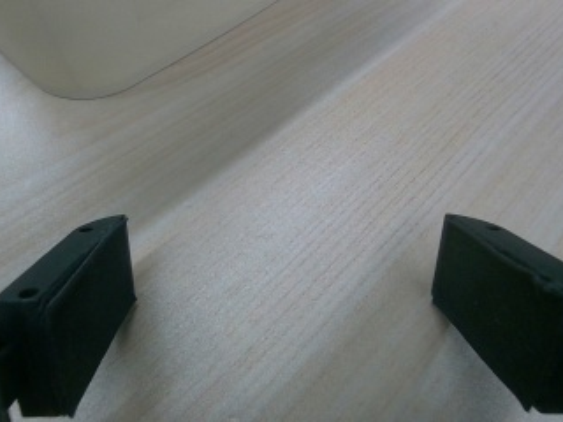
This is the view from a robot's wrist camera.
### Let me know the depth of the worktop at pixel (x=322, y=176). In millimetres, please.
~126 mm

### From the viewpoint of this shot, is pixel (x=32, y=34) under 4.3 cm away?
No

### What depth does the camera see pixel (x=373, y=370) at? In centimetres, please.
~9.9 cm

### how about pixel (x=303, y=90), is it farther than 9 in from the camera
No

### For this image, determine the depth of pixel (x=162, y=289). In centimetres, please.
~10.4 cm

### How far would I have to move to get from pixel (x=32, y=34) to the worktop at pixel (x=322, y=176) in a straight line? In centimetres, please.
~9.7 cm

